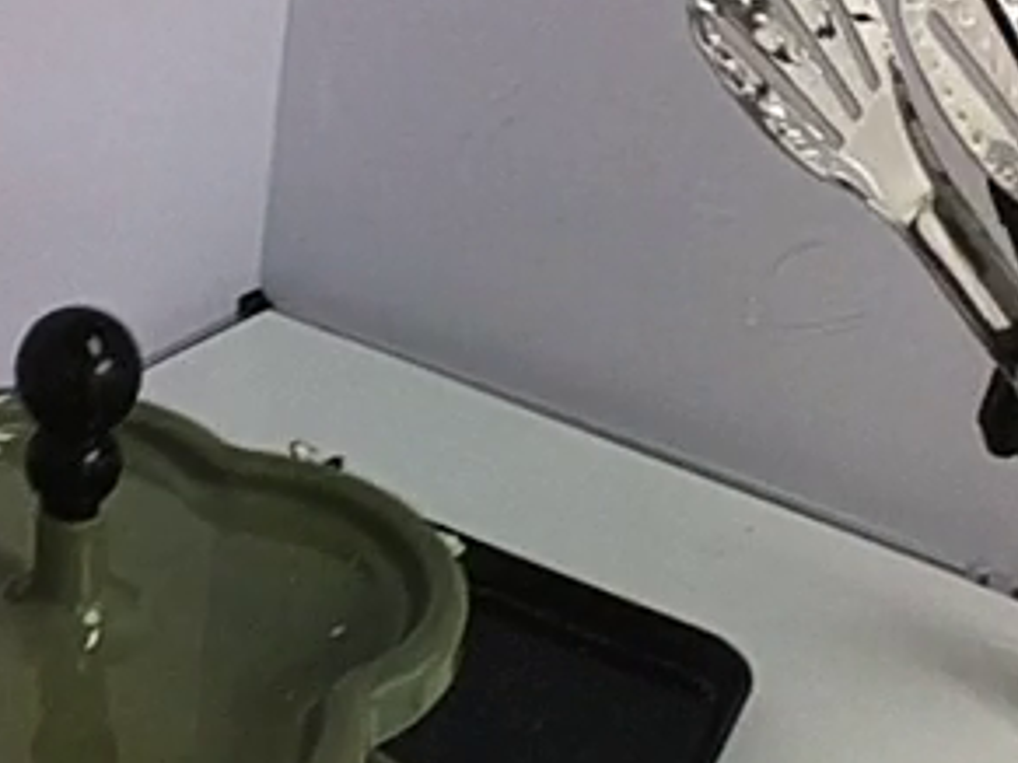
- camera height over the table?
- around 17.2 inches
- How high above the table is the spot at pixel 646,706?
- around 0.0 inches
